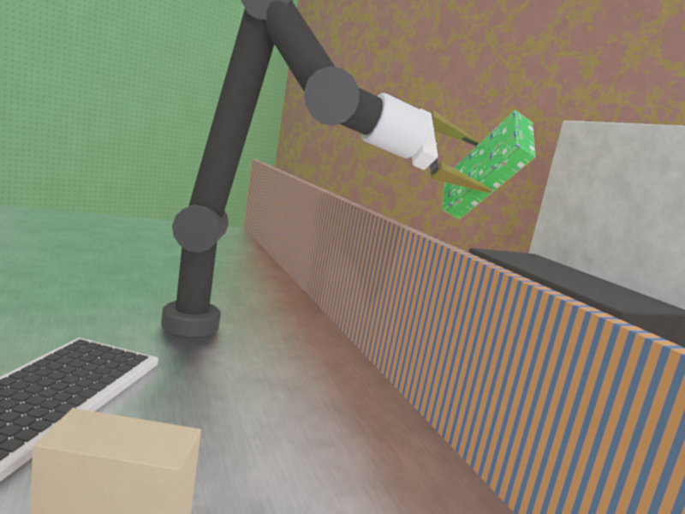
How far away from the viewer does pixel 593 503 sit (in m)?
0.473

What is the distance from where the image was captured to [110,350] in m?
0.728

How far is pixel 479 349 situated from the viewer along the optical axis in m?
0.633

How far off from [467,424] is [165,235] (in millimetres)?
1150

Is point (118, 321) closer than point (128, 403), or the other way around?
point (128, 403)

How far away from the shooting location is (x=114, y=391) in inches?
25.24

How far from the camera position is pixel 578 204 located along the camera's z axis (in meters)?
1.812

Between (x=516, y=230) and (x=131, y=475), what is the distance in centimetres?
258.2

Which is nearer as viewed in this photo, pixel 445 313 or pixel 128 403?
pixel 128 403

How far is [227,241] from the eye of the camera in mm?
1582

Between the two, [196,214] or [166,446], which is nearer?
[166,446]

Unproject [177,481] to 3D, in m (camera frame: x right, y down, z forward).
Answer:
(-0.132, 0.180, 0.406)

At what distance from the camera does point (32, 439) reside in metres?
0.521

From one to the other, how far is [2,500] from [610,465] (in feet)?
1.806

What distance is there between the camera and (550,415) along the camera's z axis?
526 millimetres

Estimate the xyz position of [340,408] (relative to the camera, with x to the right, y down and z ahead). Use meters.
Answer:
(-0.003, 0.214, 0.716)

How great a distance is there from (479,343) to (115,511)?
43.0cm
